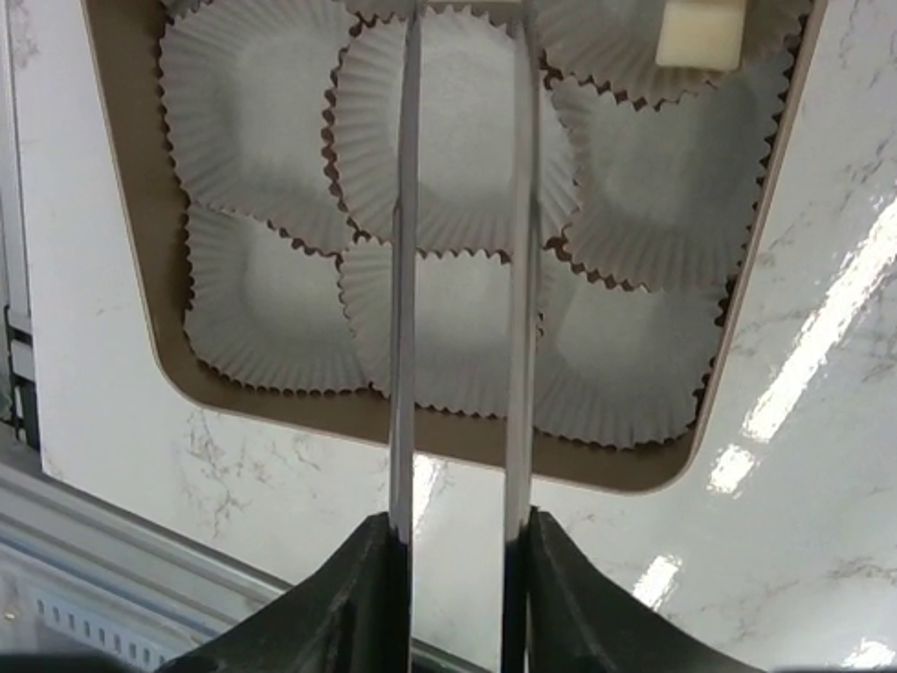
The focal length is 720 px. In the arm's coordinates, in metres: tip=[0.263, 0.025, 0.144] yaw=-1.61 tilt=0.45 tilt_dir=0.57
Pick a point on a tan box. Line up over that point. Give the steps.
Tan box: pixel (127, 26)
Where the gripper would land: (552, 330)
Offset right in the picture ≈ -0.126 m
Offset up in the picture ≈ 0.093 m
Picture right, in the arm's axes = (cos(yaw), sin(yaw)) = (cos(-1.61), sin(-1.61)) = (-0.039, -0.999)
Picture up, in the arm's axes = (-sin(yaw), cos(yaw)) = (0.999, -0.039)
Move = offset right × picture right + offset up × picture up = -0.126 × (-0.039, -0.999) + 0.093 × (0.999, -0.039) = (0.098, 0.122) m
Target = tip + move = (0.263, 0.025) + (0.098, 0.122) = (0.361, 0.147) m
Distance to move = √(0.098² + 0.122²) = 0.156 m
Lined up before the move (within 0.02 m)? 0.156 ≥ 0.02, so no
